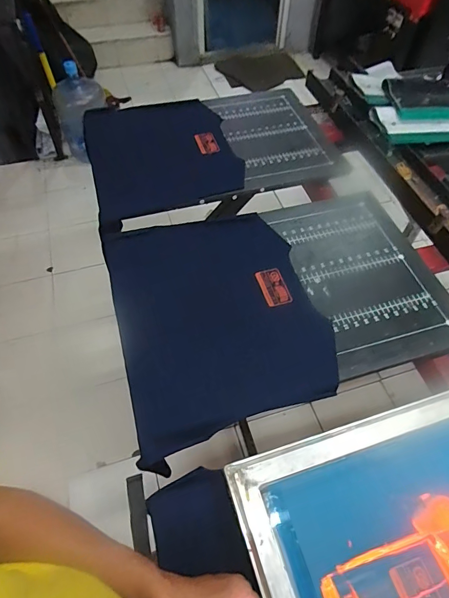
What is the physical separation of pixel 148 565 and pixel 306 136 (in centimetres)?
92.6

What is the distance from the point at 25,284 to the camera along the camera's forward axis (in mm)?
1638

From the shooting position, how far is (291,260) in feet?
2.408

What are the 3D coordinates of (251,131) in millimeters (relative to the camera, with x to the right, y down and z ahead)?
(70, -432, 974)

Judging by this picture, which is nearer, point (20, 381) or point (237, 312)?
point (237, 312)

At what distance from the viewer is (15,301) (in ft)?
5.273

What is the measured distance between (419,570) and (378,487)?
96mm

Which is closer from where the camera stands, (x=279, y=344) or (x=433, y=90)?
(x=279, y=344)

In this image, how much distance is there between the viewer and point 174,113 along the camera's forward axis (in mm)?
949

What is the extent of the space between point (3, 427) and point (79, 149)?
1404 millimetres

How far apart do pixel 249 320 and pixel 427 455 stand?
1.109 ft

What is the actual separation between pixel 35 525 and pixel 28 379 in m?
1.191

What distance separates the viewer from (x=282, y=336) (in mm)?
659

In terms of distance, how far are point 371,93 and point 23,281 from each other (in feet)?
4.858

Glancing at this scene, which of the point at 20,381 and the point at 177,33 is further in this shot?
the point at 177,33

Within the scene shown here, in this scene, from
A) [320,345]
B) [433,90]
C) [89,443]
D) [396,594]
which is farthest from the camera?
[89,443]

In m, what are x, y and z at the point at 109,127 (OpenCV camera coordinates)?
(-0.285, -0.425, 0.937)

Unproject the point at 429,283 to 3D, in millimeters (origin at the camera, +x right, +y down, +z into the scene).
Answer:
(386, -30, 715)

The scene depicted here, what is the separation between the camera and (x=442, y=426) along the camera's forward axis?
0.551 meters

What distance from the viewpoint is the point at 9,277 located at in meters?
1.626

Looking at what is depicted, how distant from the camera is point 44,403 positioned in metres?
1.402

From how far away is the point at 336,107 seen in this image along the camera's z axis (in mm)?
1000

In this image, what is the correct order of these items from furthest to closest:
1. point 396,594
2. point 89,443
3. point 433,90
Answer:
point 89,443, point 433,90, point 396,594
